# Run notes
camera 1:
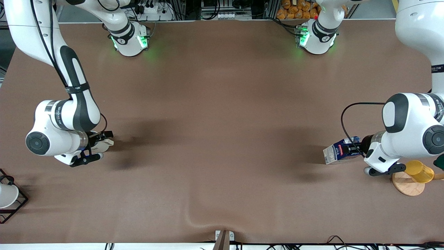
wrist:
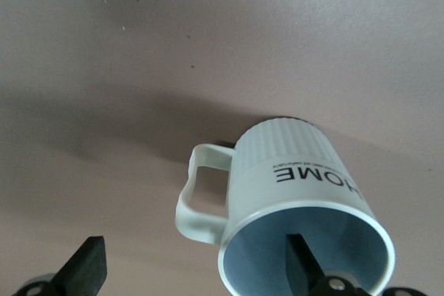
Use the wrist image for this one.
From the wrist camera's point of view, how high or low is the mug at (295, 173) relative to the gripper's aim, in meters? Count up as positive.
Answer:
+0.039
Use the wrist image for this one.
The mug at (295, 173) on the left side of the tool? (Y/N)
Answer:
N
